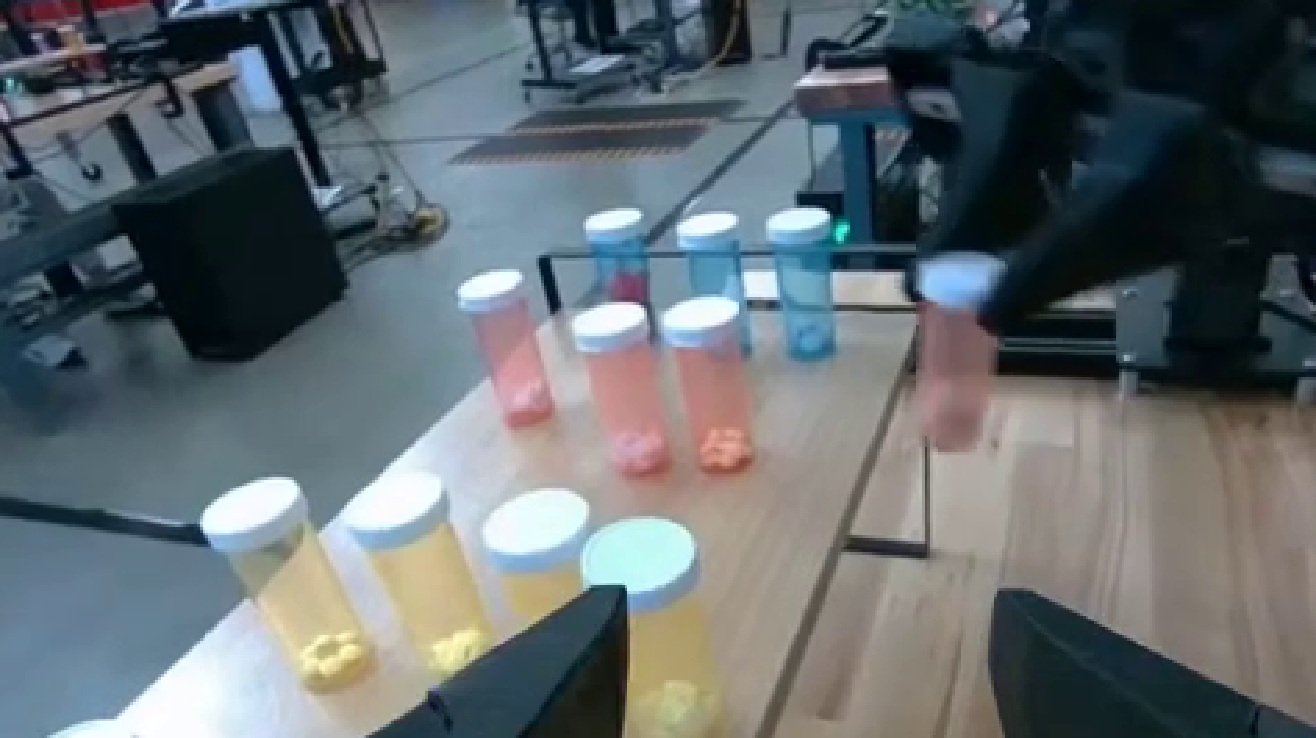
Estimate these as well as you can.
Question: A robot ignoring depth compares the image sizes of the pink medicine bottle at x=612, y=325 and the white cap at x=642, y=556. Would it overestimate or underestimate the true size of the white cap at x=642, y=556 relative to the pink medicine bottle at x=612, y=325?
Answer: Overestimate.

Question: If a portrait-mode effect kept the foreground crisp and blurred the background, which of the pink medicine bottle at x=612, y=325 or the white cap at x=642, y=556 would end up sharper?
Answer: The white cap.

